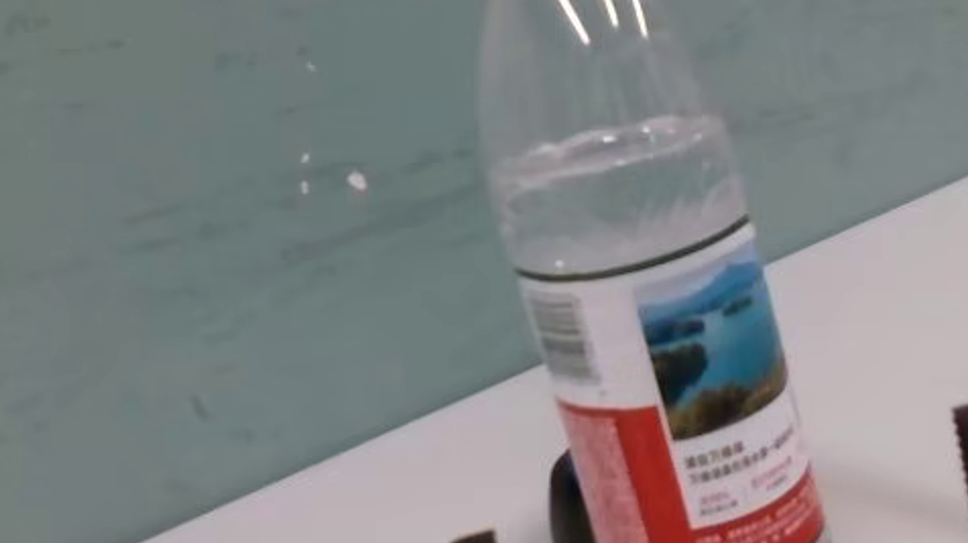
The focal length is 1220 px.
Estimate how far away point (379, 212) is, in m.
0.593
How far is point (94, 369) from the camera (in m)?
0.541
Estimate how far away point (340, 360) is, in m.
0.592
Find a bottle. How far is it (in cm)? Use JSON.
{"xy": [615, 184], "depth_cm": 29.1}
